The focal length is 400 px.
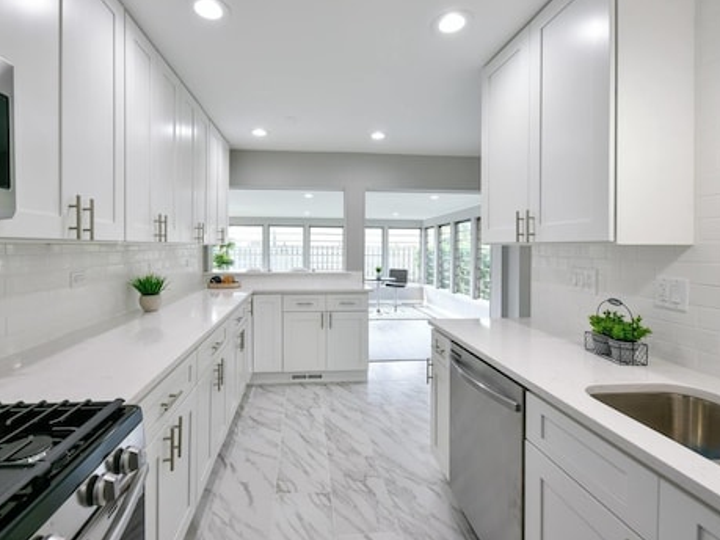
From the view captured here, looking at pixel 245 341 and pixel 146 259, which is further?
pixel 245 341

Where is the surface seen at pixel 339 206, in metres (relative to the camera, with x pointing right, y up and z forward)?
(-0.45, 1.45, 8.92)

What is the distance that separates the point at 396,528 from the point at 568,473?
1.11m

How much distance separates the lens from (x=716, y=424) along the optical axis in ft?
4.28

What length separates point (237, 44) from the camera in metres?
2.16

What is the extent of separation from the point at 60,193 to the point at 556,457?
5.96 feet

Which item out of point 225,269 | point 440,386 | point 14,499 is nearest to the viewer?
point 14,499

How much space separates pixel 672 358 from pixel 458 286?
22.9ft

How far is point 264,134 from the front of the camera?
387 centimetres

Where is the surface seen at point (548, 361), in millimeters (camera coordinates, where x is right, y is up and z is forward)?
(743, -356, 1629)

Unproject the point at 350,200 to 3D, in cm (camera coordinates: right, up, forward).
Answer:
(-11, 81, 456)

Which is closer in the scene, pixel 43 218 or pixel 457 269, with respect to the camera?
pixel 43 218

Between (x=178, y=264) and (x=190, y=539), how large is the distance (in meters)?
2.18

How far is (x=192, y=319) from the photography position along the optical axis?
7.82 ft

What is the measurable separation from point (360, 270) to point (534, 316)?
88.1 inches

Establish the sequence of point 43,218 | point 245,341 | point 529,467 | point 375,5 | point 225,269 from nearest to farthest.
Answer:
point 43,218
point 529,467
point 375,5
point 245,341
point 225,269

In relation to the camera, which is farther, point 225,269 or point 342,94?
point 225,269

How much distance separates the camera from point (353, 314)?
13.3 ft

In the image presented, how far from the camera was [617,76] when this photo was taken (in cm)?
146

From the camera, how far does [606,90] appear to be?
148 centimetres

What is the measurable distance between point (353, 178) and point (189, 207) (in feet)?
6.97

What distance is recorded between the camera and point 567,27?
5.45 feet

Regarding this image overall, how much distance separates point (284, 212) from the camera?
983cm
